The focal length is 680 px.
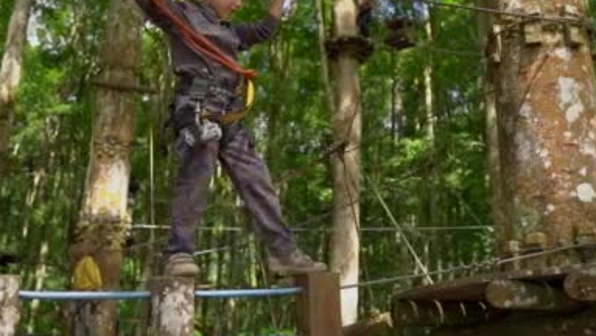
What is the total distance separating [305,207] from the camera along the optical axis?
20051mm

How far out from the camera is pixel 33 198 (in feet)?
64.7

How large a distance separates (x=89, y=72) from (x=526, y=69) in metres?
16.8

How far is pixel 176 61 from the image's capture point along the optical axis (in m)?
3.18

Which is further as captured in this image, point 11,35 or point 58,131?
point 58,131

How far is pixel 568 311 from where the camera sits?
9.24ft

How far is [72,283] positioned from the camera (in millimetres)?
5129

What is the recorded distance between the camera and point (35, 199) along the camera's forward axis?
2029 cm

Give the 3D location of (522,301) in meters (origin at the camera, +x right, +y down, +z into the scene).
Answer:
(0.85, 0.50, 2.53)

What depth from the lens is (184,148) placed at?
3042 millimetres

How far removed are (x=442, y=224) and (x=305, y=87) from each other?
5596 mm

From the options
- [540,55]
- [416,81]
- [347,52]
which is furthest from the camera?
[416,81]

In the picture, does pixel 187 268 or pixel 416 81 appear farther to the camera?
pixel 416 81

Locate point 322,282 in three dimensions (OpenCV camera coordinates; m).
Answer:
(0.10, 0.45, 2.68)

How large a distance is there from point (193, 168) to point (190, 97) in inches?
12.7

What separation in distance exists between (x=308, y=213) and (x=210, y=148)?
57.2 feet

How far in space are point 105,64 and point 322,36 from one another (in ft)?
24.8

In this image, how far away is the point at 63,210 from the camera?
2128cm

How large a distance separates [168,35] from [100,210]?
8.26 feet

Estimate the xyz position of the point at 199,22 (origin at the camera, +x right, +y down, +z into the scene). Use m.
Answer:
(-0.47, -0.70, 3.28)

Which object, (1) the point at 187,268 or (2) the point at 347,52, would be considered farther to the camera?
(2) the point at 347,52

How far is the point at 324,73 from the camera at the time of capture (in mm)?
10895

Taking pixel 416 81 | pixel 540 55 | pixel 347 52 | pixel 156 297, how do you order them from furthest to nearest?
pixel 416 81 > pixel 347 52 > pixel 540 55 > pixel 156 297
